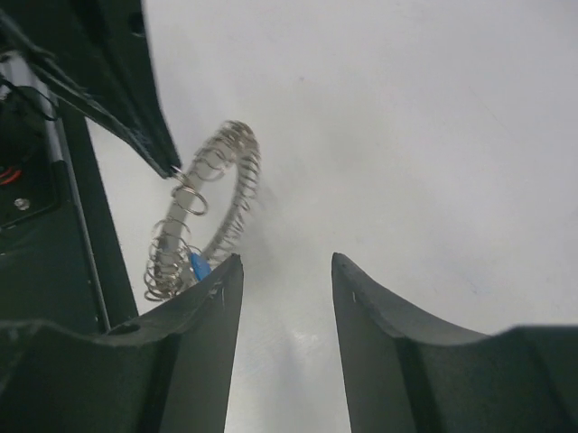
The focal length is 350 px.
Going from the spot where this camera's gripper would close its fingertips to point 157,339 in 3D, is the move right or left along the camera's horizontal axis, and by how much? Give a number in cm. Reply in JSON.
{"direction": "left", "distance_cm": 2.3}

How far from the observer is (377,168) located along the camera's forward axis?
387mm

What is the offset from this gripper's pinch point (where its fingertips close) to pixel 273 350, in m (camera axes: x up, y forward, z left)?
(-0.100, 0.171, 0.014)

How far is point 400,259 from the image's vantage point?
0.346m

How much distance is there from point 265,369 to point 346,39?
1.369 ft

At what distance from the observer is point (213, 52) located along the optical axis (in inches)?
18.66

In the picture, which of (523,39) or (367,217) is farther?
(523,39)

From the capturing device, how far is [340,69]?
0.446 metres

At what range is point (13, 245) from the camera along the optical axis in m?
0.373

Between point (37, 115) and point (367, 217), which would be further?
point (37, 115)

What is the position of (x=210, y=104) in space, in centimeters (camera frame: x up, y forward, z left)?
(14.6, 43.8, 9.9)

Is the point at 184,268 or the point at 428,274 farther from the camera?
the point at 428,274

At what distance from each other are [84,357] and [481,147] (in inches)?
17.04

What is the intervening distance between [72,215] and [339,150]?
11.99 inches

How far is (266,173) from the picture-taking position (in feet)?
1.291

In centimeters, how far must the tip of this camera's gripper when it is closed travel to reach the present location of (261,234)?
21.8

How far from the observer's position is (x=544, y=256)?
1.107 feet

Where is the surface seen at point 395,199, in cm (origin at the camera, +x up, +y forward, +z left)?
(2.3, 37.1, -11.1)

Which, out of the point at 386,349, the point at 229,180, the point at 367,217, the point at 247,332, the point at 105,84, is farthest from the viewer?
the point at 229,180

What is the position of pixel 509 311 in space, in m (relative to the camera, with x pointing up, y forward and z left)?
(-0.083, 0.320, -0.201)

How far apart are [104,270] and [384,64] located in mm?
409

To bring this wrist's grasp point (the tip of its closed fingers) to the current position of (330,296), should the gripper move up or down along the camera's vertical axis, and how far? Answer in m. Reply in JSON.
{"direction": "down", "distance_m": 0.054}

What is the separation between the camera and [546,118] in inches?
15.71

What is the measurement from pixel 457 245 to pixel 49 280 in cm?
41.3

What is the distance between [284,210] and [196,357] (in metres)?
0.300

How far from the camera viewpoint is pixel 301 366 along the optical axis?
0.313 meters

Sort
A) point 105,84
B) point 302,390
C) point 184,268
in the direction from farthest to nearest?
point 302,390 → point 184,268 → point 105,84
